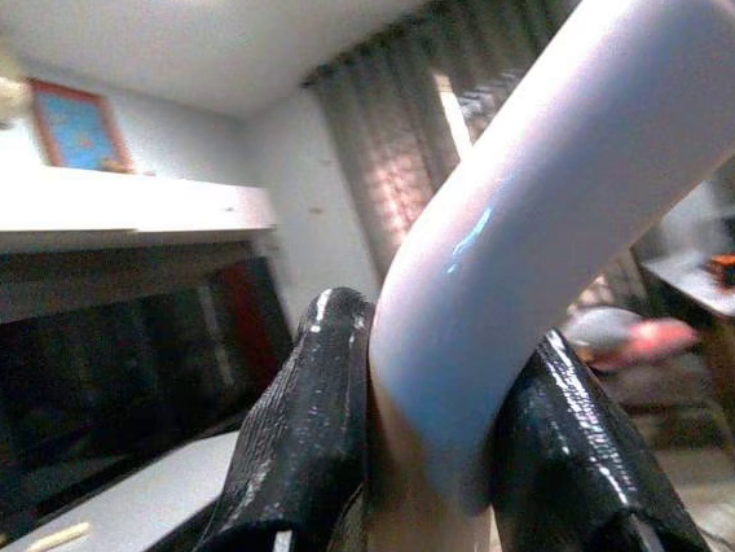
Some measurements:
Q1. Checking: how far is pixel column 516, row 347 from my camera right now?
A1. 0.064m

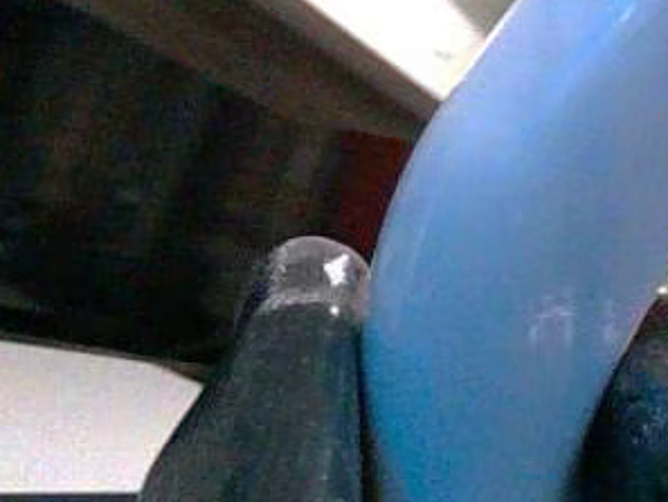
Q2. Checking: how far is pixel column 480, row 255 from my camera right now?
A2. 0.065m

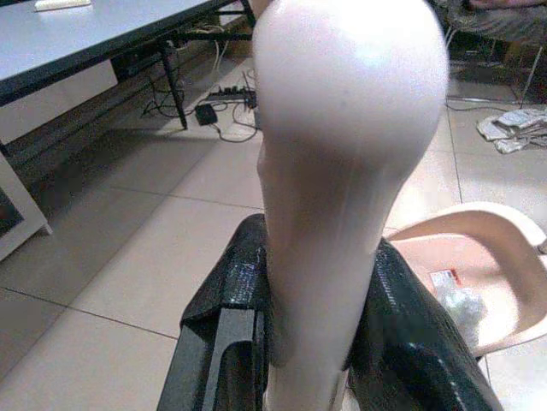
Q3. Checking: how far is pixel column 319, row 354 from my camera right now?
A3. 0.068m

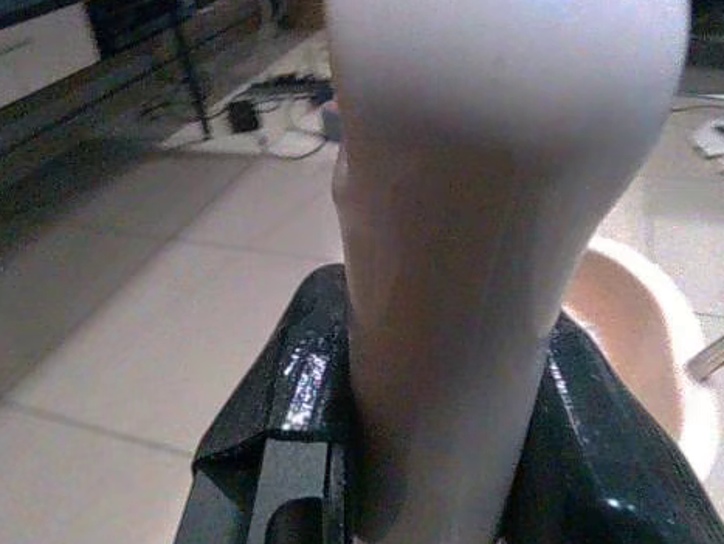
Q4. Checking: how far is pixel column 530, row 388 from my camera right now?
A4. 0.063m

